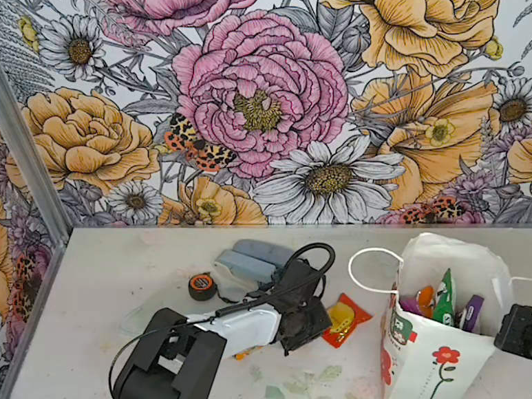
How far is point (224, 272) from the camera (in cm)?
112.2
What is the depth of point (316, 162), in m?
1.130
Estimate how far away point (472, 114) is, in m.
1.043
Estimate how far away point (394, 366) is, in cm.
84.9
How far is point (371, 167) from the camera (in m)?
1.146
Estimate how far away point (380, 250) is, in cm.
80.7
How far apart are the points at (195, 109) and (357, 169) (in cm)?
36.7
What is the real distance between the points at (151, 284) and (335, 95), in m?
0.550
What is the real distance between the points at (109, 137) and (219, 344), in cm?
66.1
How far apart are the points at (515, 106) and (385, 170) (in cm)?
28.4
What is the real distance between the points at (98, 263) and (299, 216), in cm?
47.3
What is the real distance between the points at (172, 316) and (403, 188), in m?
0.733
